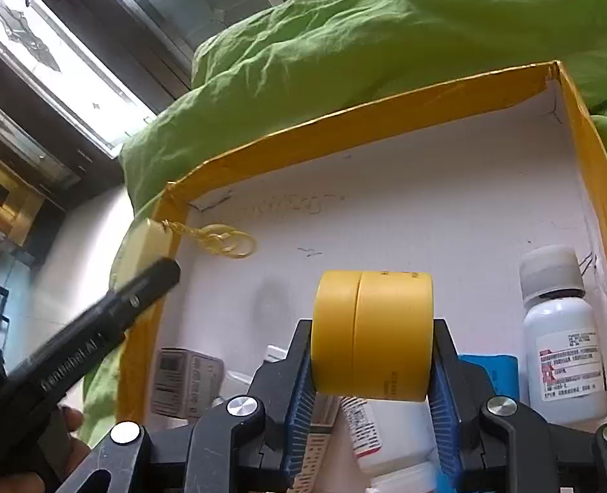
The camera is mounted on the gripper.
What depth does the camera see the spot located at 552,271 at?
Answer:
0.140 metres
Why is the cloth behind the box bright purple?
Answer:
It's green, not purple.
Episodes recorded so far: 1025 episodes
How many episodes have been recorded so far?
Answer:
1025 episodes
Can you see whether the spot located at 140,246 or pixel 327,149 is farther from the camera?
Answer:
pixel 327,149
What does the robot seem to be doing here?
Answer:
Gripping a yellow cylindrical object over a box
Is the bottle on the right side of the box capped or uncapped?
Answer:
The bottle on the right has its cap on.
